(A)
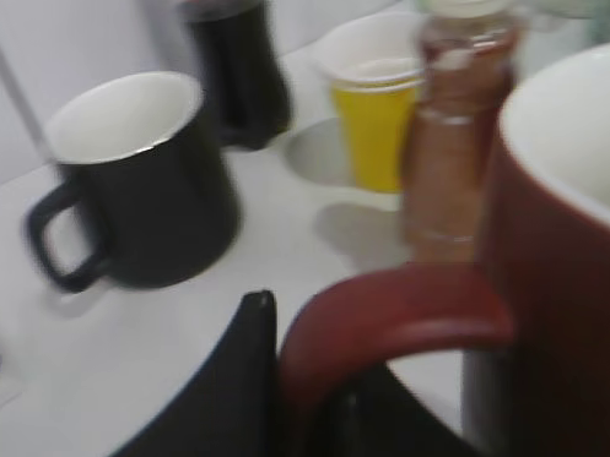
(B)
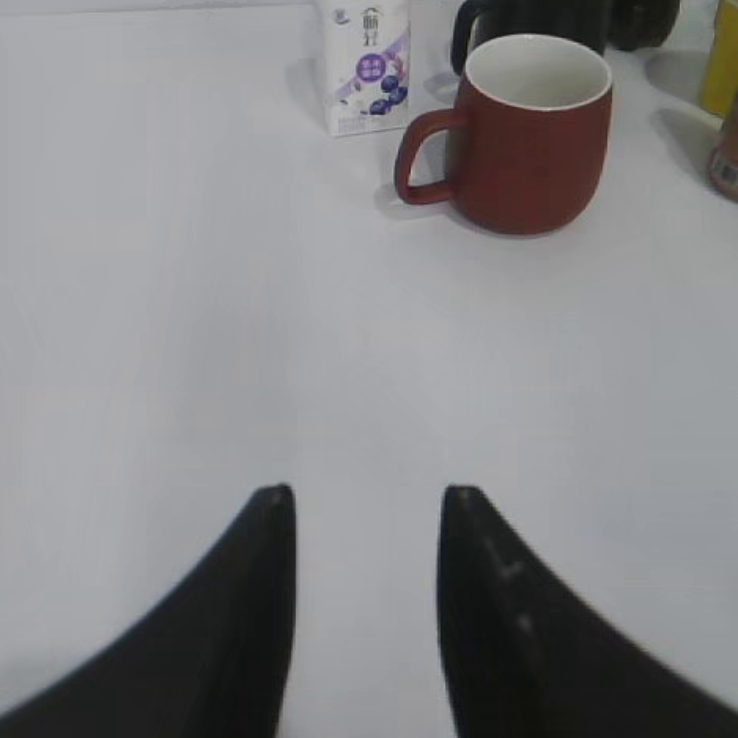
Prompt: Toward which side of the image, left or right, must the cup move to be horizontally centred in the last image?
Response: left

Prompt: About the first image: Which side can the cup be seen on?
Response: left

